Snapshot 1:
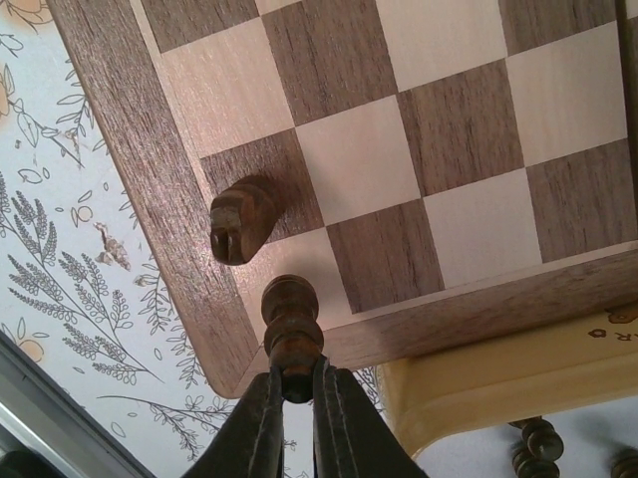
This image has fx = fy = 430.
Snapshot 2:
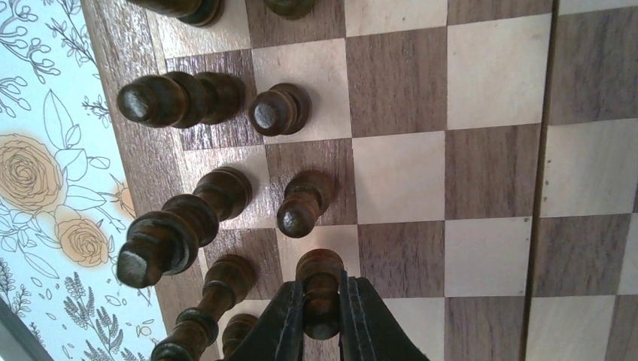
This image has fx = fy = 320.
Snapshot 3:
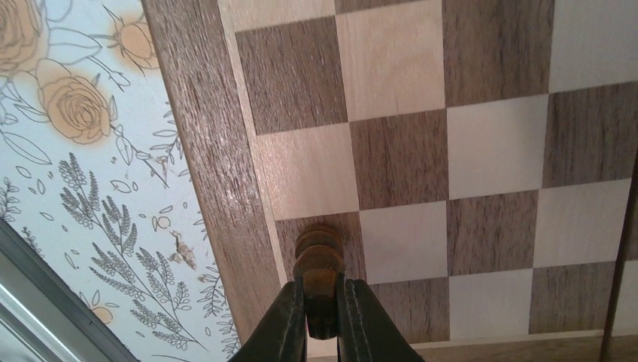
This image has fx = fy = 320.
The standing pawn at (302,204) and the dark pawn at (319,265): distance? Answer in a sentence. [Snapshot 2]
From the standing pawn at (302,204) to the dark pawn at (319,265) it is 2.3 cm.

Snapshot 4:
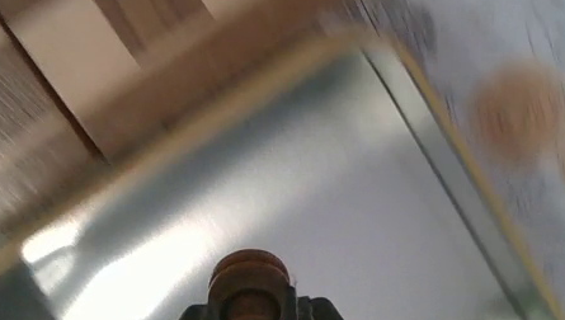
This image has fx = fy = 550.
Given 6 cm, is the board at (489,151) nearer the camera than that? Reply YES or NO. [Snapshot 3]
NO.

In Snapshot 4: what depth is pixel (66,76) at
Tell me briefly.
Looking through the camera, pixel (66,76) is about 17.6 cm away.

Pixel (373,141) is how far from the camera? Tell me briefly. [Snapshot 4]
Pixel (373,141) is at a depth of 21.7 cm.

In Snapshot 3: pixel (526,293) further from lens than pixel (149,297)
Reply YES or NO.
NO.

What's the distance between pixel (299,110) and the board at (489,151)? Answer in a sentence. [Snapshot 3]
The distance from pixel (299,110) to the board at (489,151) is 6.2 cm.

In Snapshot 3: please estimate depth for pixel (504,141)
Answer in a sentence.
Relative to the camera, pixel (504,141) sits at a depth of 10.1 cm.

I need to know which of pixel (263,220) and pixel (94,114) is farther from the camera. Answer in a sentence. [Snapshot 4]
Looking at pixel (263,220) and pixel (94,114), the one further back is pixel (263,220).

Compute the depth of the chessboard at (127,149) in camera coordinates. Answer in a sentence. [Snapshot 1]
The camera's distance to the chessboard at (127,149) comes out to 12.5 cm.

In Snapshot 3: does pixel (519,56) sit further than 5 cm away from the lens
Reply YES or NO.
YES.

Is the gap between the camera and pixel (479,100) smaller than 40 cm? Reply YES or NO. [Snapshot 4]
YES.

